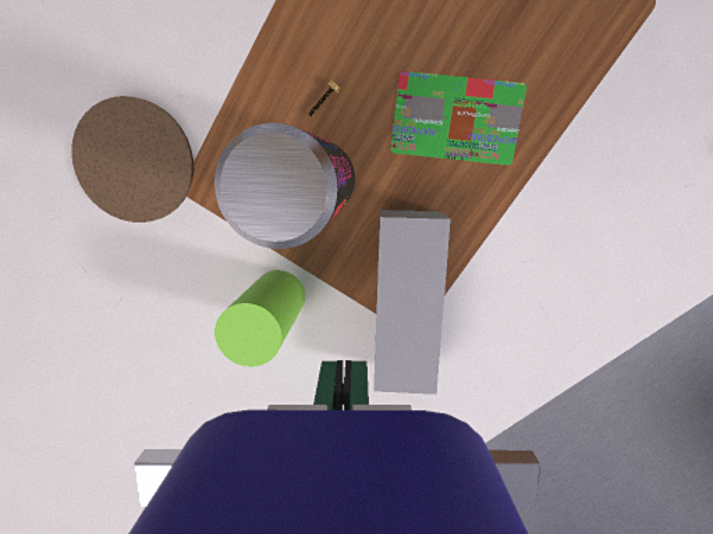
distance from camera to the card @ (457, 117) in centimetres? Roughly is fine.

29 cm

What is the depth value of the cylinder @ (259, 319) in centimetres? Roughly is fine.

25 cm

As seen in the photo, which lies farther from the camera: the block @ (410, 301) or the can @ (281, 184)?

the block

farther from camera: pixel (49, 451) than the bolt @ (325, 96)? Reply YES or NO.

YES

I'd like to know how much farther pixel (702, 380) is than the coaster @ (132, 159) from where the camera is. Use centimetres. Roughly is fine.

85 cm

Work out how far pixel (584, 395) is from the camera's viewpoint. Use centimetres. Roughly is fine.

119 cm

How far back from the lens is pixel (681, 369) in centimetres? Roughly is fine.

116 cm

